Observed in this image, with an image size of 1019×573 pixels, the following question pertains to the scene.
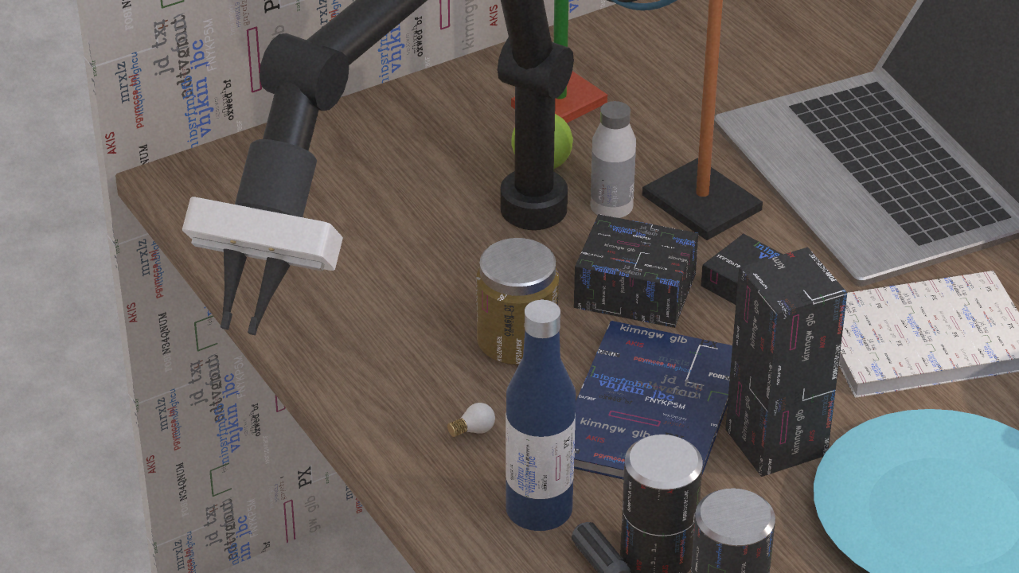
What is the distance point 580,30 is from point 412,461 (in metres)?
0.724

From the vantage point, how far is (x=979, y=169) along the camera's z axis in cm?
254.8

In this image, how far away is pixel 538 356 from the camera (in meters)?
2.053

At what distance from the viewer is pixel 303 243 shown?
6.629 ft

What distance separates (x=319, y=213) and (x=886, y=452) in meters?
0.650

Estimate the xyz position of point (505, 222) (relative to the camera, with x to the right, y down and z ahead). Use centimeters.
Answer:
(-0.4, -6.6, 250.4)

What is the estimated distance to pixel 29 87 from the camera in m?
3.790

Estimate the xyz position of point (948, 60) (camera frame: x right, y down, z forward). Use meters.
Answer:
(0.469, -0.241, 2.607)

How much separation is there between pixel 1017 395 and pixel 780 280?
321 mm

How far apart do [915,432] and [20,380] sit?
145.1 centimetres

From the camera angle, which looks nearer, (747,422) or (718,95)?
(747,422)

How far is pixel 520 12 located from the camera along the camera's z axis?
7.565ft

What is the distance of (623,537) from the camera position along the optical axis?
2.110 m

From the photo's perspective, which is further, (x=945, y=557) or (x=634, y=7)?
(x=634, y=7)

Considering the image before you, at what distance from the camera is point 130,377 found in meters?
2.746

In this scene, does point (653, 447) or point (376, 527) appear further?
point (376, 527)

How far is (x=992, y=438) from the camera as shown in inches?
88.20

